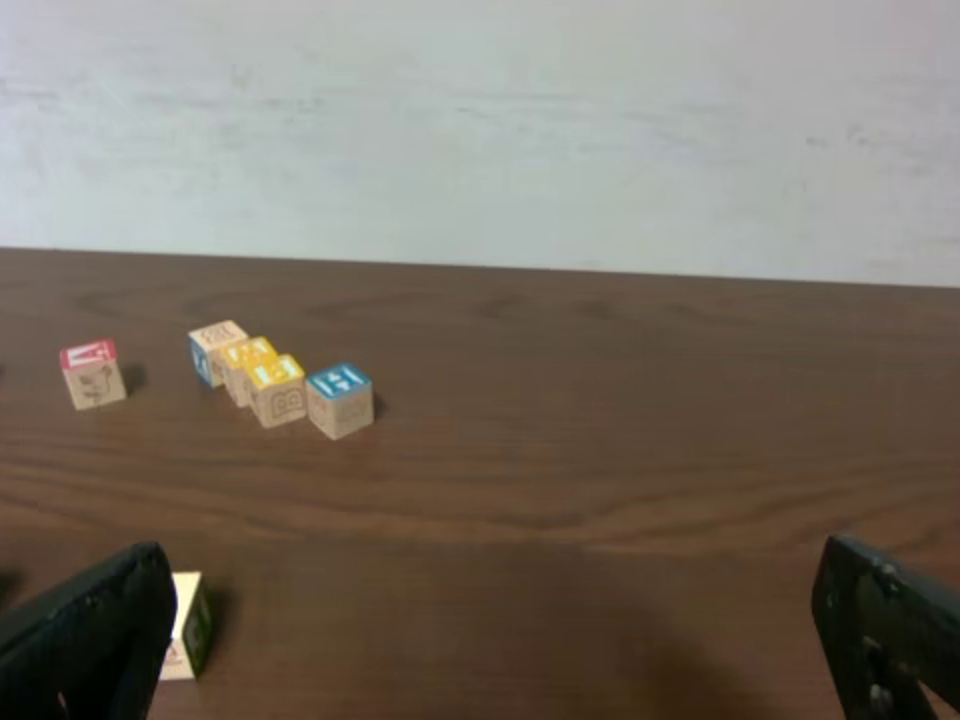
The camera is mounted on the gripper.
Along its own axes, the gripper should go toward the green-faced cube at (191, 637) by 112mm left and 130mm down.
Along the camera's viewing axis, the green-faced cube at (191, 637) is 249mm out.
